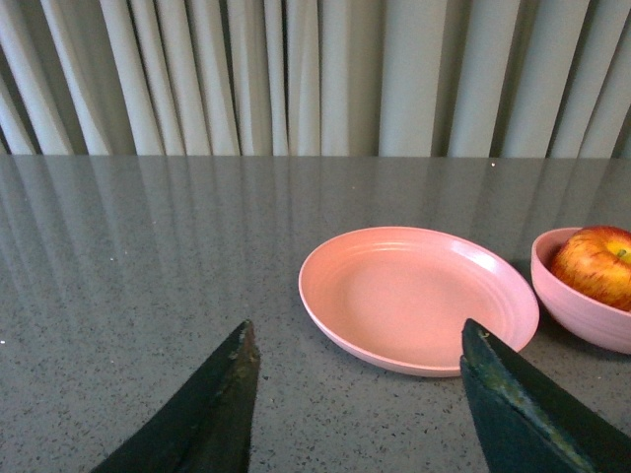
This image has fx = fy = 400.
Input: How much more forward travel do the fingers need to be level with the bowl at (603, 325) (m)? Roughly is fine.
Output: roughly 0.12 m
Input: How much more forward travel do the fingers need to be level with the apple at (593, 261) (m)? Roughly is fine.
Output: roughly 0.18 m
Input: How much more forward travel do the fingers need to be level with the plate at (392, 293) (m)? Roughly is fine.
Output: roughly 0.21 m
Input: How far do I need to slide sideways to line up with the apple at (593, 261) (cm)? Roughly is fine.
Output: right: 21 cm
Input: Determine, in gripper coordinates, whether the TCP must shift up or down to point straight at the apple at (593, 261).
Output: down
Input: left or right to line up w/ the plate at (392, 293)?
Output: right
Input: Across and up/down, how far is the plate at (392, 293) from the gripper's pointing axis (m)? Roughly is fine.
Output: right: 0.06 m, then down: 0.15 m
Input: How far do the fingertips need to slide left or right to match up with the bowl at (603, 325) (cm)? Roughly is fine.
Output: right: 19 cm
